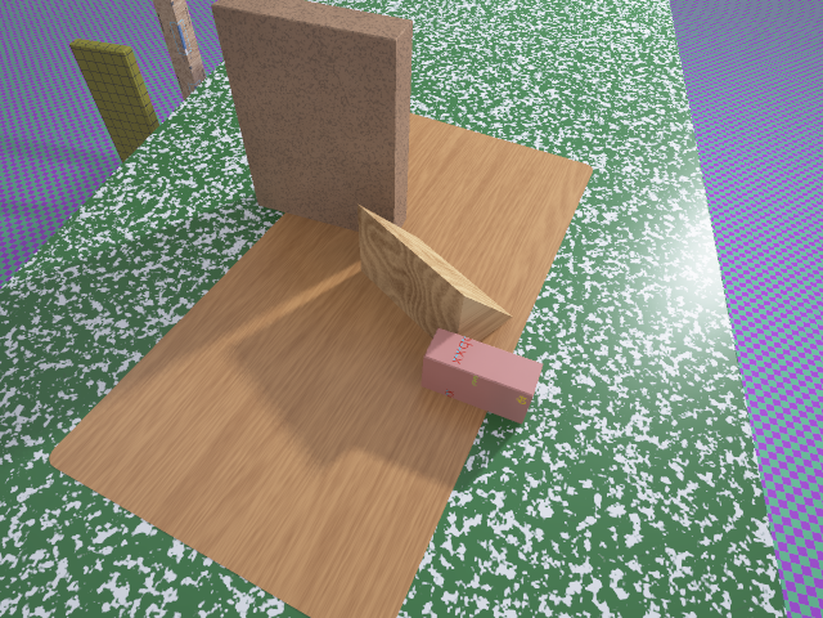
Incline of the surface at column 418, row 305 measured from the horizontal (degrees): 90
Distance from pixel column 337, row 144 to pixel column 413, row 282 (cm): 11.3
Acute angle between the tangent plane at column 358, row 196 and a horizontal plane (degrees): 90
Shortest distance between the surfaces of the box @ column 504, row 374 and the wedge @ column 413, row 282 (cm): 0.4
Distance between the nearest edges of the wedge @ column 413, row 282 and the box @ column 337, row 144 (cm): 0.9
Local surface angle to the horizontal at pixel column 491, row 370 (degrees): 0
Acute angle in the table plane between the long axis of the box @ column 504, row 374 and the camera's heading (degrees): 70
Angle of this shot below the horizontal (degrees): 50
